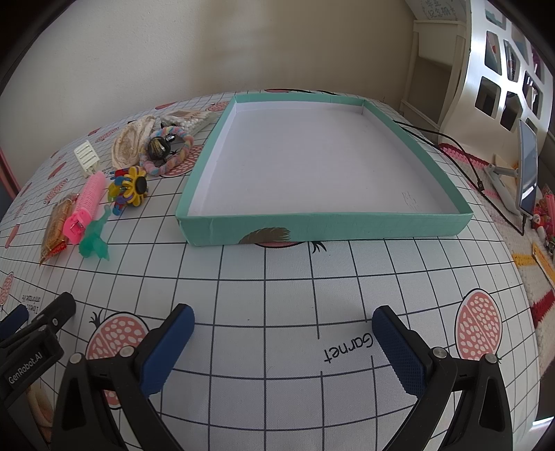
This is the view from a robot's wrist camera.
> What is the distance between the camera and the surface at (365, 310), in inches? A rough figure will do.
Depth: 5 in.
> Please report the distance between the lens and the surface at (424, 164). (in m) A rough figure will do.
Roughly 0.19 m from the viewpoint.
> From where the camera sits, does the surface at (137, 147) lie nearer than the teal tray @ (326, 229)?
no
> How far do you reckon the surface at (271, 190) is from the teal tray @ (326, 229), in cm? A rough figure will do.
Approximately 7 cm.
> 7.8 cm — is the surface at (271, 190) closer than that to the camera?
no
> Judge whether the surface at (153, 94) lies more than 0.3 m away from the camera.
yes
